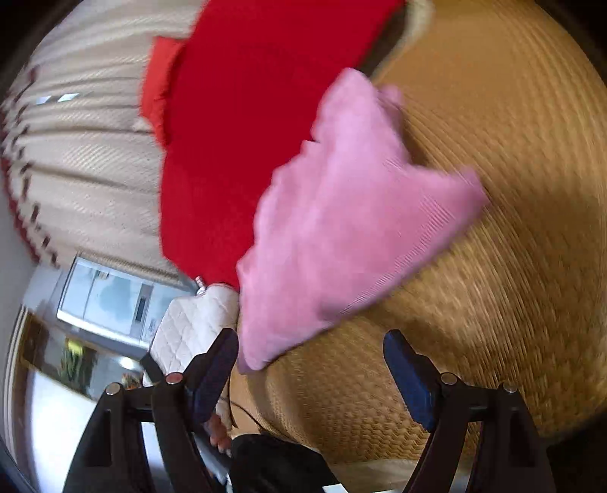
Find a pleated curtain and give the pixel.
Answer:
(87, 159)

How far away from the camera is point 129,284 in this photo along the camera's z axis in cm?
125.0

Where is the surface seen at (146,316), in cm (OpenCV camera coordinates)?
(-105.7, 35.7, 126.6)

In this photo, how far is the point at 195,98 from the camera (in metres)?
0.515

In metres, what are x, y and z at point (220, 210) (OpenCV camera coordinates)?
(-0.285, -0.180, 0.746)

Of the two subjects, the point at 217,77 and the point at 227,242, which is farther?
the point at 227,242

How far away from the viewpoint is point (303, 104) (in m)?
0.432

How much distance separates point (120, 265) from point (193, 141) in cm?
107.0

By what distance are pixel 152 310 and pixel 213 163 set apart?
1.158 meters

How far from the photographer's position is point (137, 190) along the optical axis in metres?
0.912

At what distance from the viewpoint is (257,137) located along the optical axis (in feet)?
1.758

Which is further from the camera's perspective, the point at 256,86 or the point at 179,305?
the point at 179,305

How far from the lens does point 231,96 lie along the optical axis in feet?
1.575

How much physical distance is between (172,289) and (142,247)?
1.175 ft

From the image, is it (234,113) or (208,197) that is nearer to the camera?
(234,113)

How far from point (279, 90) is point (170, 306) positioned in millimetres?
1127

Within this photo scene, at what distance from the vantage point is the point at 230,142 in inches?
22.69

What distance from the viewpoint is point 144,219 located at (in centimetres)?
103.7
